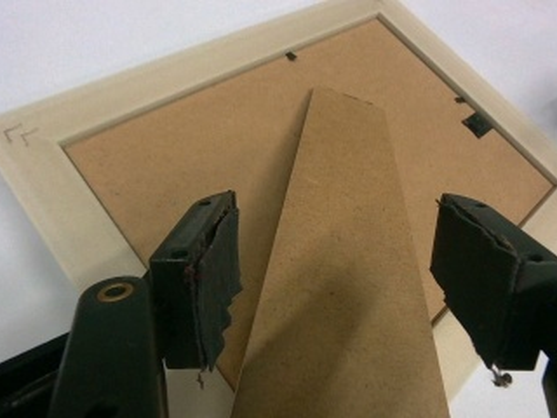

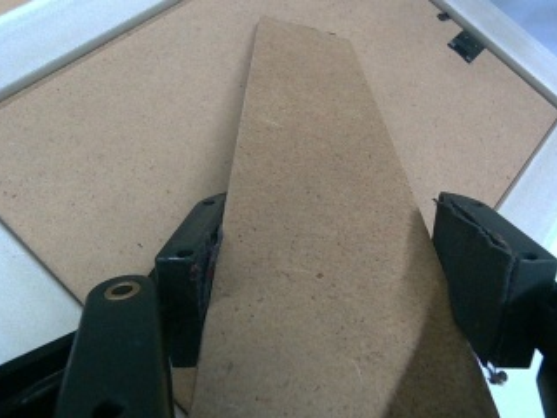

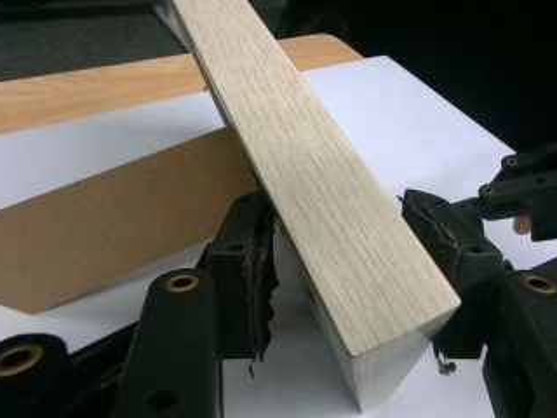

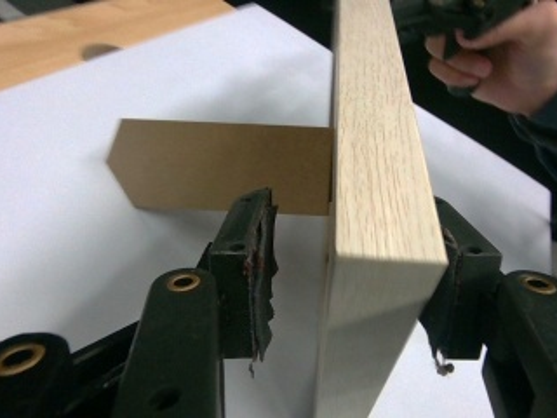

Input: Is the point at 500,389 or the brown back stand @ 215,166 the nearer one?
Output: The point at 500,389
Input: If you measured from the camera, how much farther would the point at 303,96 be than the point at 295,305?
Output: 0.174 m
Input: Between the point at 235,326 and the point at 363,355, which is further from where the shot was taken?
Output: The point at 363,355
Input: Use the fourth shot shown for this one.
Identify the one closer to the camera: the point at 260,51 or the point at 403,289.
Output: The point at 403,289
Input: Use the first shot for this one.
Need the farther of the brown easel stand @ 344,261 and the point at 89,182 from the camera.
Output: The point at 89,182
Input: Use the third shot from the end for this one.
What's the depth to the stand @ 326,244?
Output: 0.080 m
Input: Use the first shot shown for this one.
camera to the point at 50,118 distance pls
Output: 0.186 m
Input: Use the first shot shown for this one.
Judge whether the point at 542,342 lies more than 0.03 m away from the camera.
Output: Yep
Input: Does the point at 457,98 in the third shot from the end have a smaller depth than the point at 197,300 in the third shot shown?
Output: Nope
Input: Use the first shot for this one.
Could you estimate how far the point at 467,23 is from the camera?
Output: 0.296 m
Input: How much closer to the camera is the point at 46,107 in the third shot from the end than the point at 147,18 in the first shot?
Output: 0.074 m
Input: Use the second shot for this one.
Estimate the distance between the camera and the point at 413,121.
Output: 0.164 m
